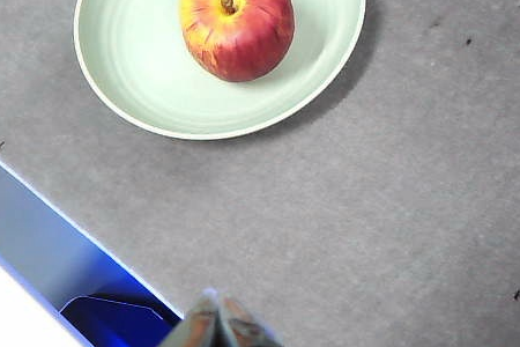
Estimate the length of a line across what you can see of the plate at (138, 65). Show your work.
True span ≈ 19.1 cm
Edges: (74, 35), (357, 35)
Apparent span = 357 - 74 = 283 px
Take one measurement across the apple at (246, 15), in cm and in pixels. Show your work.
True span ≈ 6.6 cm
Edges: (183, 31), (292, 4)
Apparent span = √((292 - 183)² + (31 - 4)²) = 112 px
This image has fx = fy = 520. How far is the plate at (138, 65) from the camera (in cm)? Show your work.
Distance = focal length × true span / apparent span = 520 × 19.1 / 283 = 35.1 cm
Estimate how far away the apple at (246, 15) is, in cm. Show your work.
Distance = focal length × true span / apparent span = 520 × 6.6 / 112 = 30.6 cm
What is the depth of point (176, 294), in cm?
32.3
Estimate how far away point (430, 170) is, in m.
0.321
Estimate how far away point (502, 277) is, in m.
0.296
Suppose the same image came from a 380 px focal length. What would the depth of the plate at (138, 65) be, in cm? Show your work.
Distance = focal length × true span / apparent span = 380 × 19.1 / 283 = 25.6 cm
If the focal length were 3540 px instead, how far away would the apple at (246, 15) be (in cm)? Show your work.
Distance = focal length × true span / apparent span = 3540 × 6.6 / 112 = 208.6 cm
